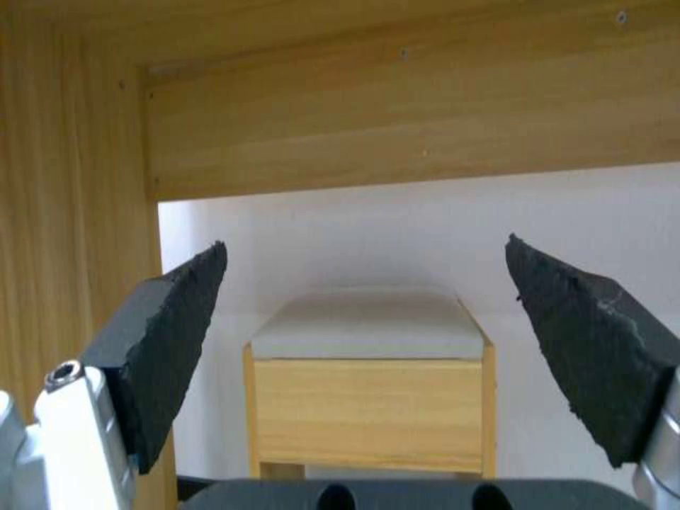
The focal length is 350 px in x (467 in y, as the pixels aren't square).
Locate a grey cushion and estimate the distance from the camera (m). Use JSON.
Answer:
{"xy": [368, 326], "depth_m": 0.487}

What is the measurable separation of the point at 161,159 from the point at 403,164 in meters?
0.49

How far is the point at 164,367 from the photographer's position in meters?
0.08

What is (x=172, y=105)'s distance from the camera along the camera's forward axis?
0.69 meters

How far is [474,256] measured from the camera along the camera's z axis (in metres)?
0.68

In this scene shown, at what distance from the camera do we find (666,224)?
23.82 inches

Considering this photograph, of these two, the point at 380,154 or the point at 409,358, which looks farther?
the point at 380,154

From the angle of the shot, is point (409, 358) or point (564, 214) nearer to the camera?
point (409, 358)

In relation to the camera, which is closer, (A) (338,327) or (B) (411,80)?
(A) (338,327)

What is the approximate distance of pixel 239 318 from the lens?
2.656 feet

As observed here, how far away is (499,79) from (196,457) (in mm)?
918

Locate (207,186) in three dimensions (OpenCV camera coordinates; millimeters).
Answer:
(-264, -103, 691)

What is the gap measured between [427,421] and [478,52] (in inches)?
17.71

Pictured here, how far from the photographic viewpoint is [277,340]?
492 mm

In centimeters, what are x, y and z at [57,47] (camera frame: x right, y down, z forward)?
(-43.1, -23.8, 52.7)

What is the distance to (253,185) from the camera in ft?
2.21

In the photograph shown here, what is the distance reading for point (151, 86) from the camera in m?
0.70

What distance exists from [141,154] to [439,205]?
1.965 ft
